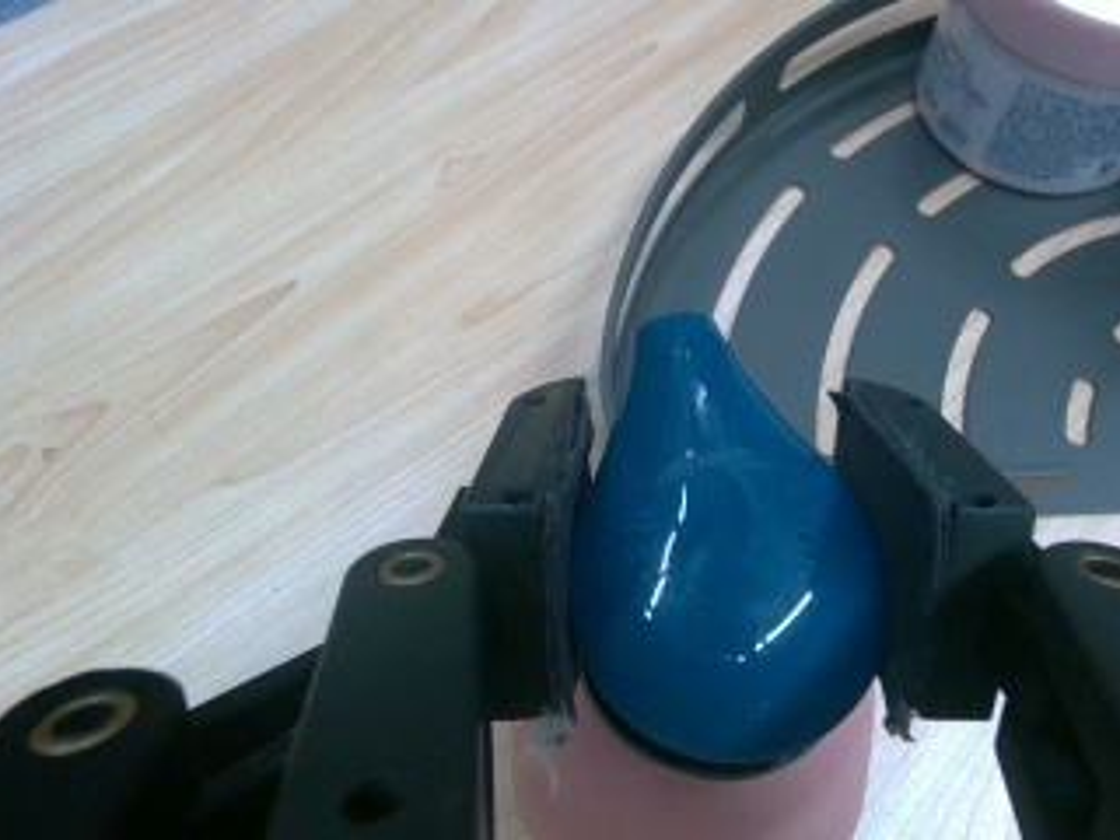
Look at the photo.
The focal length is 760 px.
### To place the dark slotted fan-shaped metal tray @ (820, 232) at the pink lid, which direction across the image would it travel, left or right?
right

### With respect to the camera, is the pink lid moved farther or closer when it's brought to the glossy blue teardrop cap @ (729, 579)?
closer

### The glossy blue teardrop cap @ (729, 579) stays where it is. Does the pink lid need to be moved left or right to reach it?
left

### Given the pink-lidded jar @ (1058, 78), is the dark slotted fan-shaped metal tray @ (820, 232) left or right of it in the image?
left

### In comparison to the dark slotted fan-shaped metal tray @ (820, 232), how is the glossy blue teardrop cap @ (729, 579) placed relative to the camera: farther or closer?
closer

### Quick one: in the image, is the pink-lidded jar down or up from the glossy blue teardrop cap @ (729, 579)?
up

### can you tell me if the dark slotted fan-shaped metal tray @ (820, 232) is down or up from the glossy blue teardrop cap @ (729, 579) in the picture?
up

